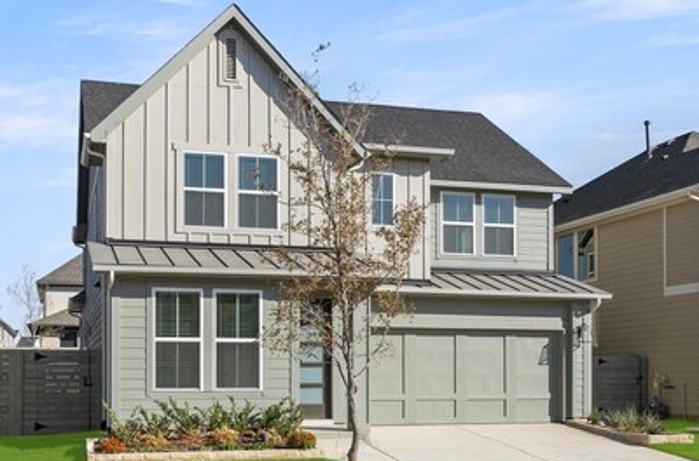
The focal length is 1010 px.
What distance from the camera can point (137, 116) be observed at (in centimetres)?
2022

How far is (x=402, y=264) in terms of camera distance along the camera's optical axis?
515 inches

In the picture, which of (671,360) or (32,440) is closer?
(32,440)

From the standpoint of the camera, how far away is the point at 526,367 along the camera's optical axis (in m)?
23.6

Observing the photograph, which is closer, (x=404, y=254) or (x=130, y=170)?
(x=404, y=254)

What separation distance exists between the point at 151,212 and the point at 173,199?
0.52 meters

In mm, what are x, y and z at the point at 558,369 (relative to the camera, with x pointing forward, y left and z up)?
(23792, -4884, -3254)

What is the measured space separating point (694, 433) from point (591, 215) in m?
8.66

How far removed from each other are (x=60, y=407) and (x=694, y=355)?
15.1 m

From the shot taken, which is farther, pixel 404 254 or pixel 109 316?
pixel 109 316

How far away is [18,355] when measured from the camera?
20.0 meters

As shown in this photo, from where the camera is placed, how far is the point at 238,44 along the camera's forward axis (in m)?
21.1

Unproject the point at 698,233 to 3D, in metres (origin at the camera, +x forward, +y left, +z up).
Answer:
(25.40, -8.64, -0.07)

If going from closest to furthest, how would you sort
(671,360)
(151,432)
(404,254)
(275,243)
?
1. (404,254)
2. (151,432)
3. (275,243)
4. (671,360)

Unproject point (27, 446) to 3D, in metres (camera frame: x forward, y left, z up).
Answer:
(17.91, 5.78, -3.87)

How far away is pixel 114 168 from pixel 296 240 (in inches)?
160

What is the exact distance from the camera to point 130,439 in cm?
1714

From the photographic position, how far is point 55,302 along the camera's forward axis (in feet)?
176

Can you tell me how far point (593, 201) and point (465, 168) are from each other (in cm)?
720

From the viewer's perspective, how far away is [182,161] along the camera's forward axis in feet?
67.2

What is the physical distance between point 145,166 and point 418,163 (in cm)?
671

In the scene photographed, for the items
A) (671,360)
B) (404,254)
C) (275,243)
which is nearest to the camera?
(404,254)

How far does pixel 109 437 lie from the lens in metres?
17.5
